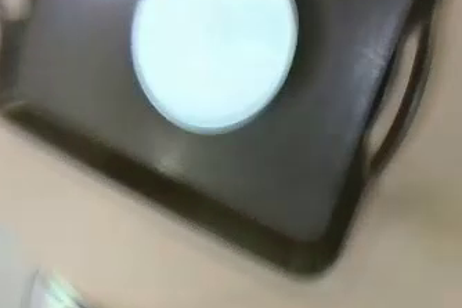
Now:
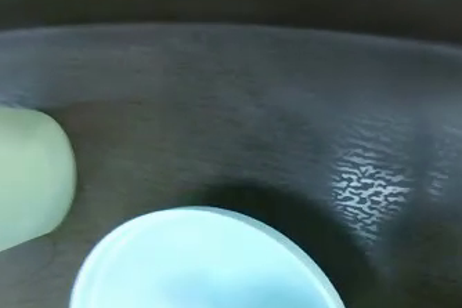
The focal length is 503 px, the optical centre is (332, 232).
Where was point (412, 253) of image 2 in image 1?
[349, 13]
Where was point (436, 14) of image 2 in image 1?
out of view
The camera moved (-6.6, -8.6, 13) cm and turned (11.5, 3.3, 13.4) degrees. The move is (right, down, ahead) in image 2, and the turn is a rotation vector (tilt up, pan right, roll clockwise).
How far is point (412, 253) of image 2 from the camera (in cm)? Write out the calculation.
In image 1: (349, 13)
Lens distortion: too large to triangulate
Estimated depth ~ 20.3 cm
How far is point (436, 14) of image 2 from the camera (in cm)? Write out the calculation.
In image 1: out of view, so can't triangulate
Estimated depth ~ 17.4 cm
